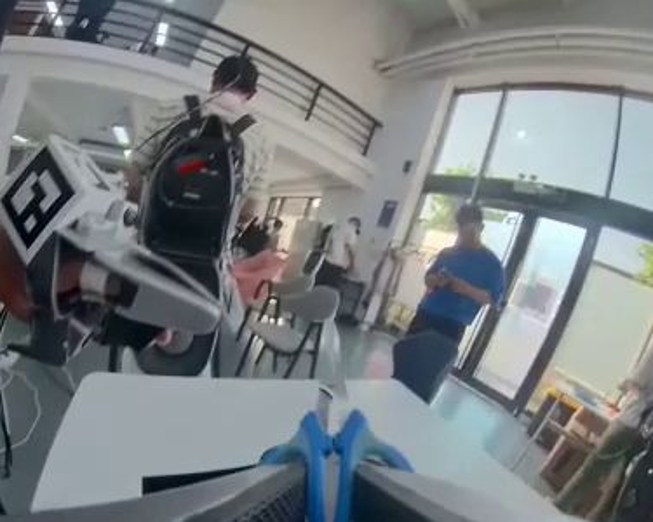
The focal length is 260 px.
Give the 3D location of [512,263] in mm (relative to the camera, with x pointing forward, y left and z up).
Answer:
(2930, -2326, 80)

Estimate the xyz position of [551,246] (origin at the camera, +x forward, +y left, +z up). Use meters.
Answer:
(2.628, -2.658, 0.335)

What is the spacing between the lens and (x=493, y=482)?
30.9 centimetres

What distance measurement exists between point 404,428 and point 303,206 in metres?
5.572

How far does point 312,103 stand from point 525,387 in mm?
5030

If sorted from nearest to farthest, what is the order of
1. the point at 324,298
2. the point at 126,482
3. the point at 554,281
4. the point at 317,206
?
the point at 126,482 → the point at 324,298 → the point at 554,281 → the point at 317,206

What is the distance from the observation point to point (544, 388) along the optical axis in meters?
2.231

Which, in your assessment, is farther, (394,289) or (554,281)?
(394,289)

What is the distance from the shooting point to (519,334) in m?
2.652

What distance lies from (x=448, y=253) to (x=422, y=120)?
130.95 inches

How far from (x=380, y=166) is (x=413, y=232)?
4.390 ft

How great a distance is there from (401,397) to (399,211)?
3.849 metres

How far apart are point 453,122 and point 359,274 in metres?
3.022

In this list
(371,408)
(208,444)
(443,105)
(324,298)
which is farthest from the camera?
(443,105)

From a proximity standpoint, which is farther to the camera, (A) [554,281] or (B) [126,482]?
(A) [554,281]

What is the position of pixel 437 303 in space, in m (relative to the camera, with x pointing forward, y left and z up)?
(1.705, -0.767, -0.269)

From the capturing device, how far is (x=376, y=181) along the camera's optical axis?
462.3 cm

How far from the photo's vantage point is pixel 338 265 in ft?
12.617

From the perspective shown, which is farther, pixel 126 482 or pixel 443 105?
pixel 443 105

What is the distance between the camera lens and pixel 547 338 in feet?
7.786

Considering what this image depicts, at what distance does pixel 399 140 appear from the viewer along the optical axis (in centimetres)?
443.3

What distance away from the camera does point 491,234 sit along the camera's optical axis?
3.242 metres

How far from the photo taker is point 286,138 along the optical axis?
12.112 feet
